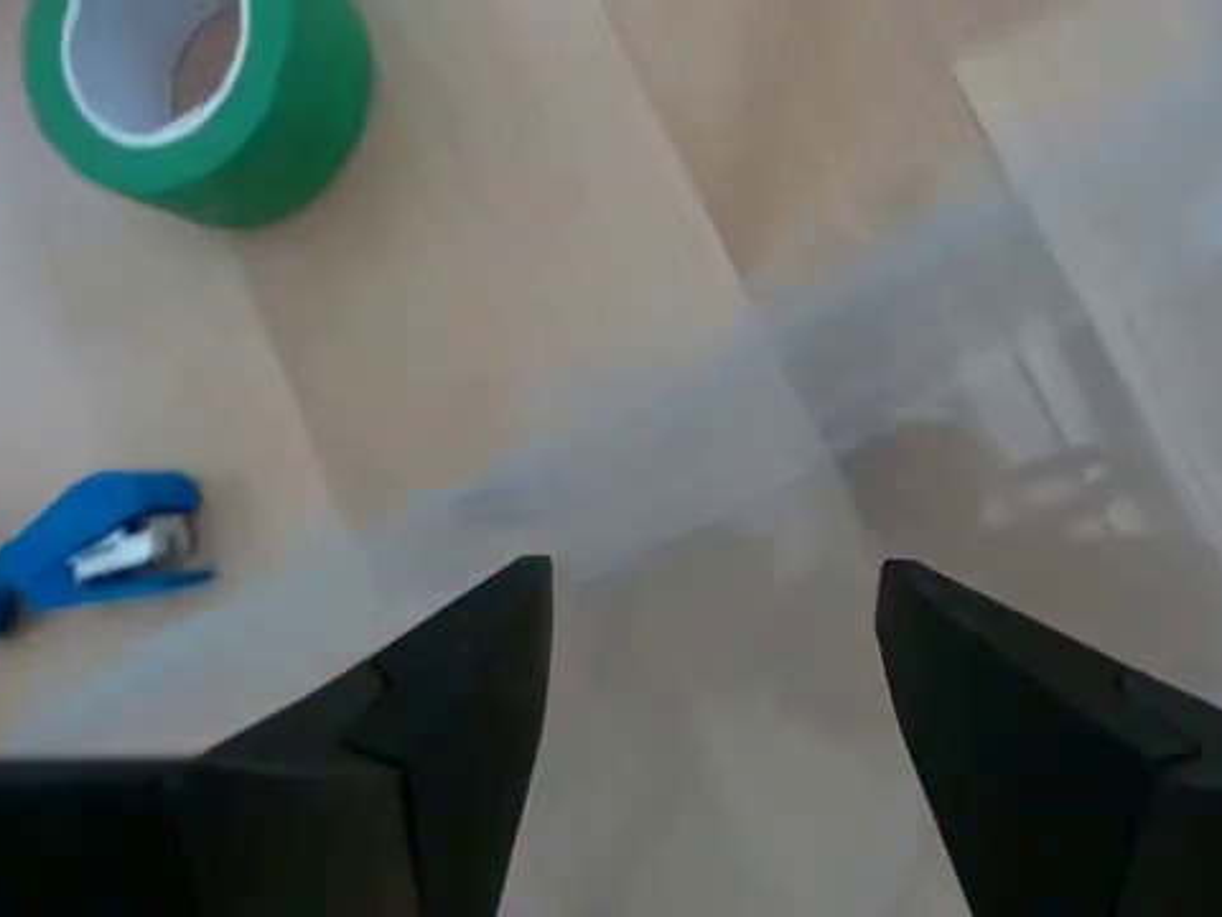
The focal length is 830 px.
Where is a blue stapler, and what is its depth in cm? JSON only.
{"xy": [100, 551], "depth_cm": 16.4}
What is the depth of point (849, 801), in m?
0.145
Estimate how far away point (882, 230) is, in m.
0.145
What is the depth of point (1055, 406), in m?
0.139
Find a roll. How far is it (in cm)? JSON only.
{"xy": [230, 164], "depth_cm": 15.2}
